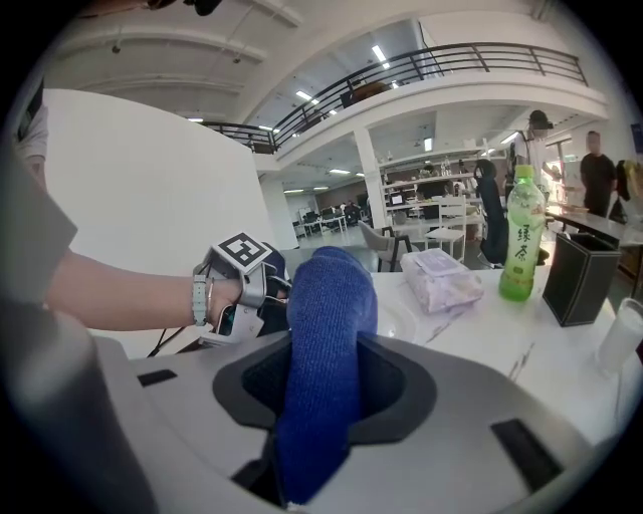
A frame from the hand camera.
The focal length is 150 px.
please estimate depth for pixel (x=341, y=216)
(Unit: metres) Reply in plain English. Pixel (x=341, y=216) lies at roughly 5.25 m from the camera.
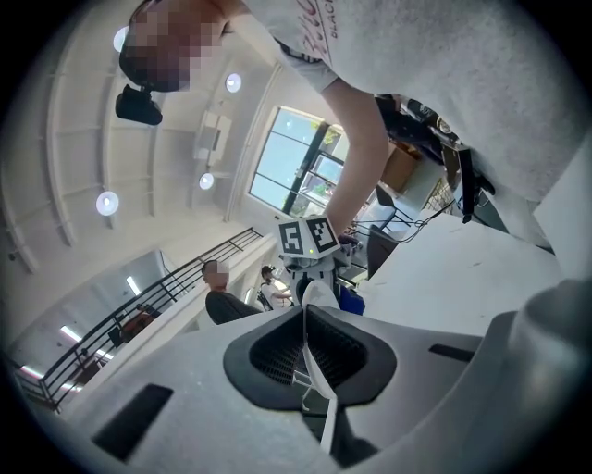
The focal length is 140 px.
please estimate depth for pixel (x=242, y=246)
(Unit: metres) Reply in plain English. Pixel (x=242, y=246) lies at roughly 4.74 m from the camera.
